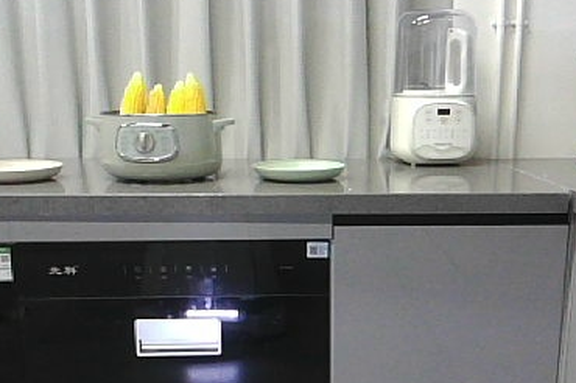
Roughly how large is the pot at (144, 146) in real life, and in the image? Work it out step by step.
Actual size ≈ 23.9 cm
Opposite edges: (96, 146), (219, 148)
Size in pixels = √((219 − 96)² + (148 − 146)²) = 123 px
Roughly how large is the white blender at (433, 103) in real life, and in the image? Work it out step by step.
Actual size ≈ 35.9 cm
Opposite edges: (433, 11), (433, 162)
Size in pixels = 162 − 11 = 151 px
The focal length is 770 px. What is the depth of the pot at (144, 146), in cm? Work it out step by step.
Depth = focal length × actual size ÷ size in pixels = 770 × 23.9 ÷ 123 = 149.6 cm
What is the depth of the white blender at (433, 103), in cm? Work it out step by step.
Depth = focal length × actual size ÷ size in pixels = 770 × 35.9 ÷ 151 = 183.1 cm
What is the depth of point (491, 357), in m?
1.541
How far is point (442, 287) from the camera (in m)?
1.492
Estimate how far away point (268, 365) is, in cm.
152.2
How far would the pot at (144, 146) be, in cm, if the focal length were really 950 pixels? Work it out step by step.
Depth = focal length × actual size ÷ size in pixels = 950 × 23.9 ÷ 123 = 184.6 cm
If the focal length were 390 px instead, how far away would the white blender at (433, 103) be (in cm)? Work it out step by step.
Depth = focal length × actual size ÷ size in pixels = 390 × 35.9 ÷ 151 = 92.7 cm
